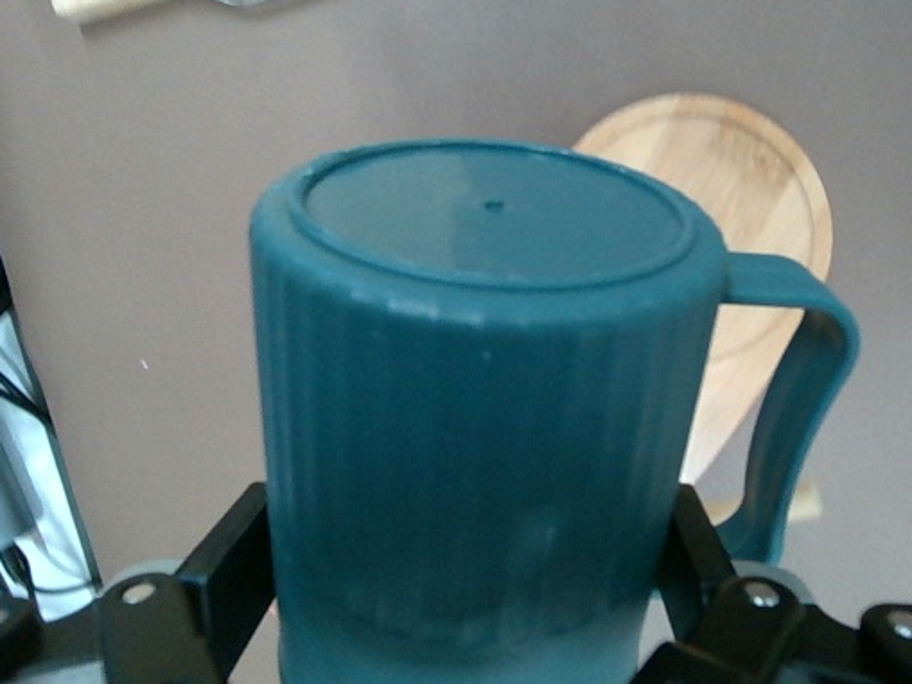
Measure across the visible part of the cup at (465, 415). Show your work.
Real span ~ 10.2 cm
Edges: (263, 415), (821, 415)
Span in the image = 821 - 263 = 558 px
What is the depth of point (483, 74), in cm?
34.6
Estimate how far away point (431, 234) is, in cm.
10.0
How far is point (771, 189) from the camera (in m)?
0.328
